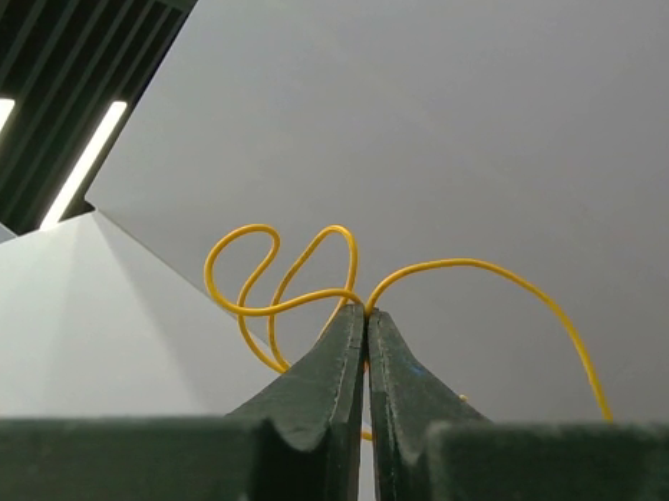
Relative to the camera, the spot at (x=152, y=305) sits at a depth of 74.2 cm.
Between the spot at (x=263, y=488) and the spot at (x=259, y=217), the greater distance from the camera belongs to the spot at (x=259, y=217).
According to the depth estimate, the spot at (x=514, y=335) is 72.5 cm from the camera.
